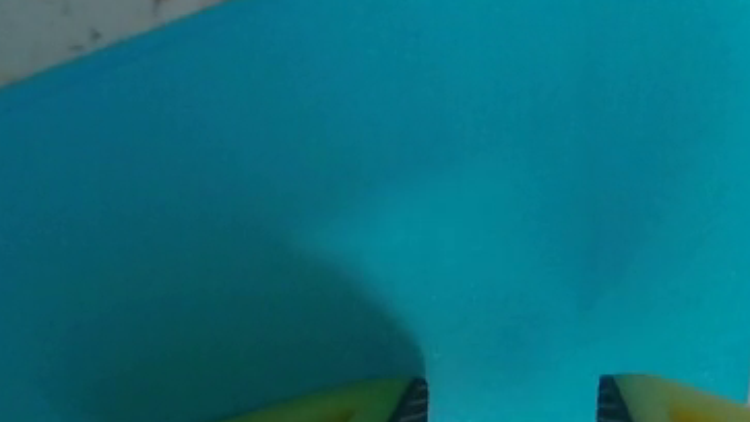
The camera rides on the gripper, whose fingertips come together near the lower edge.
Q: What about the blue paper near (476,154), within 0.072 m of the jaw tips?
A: yes
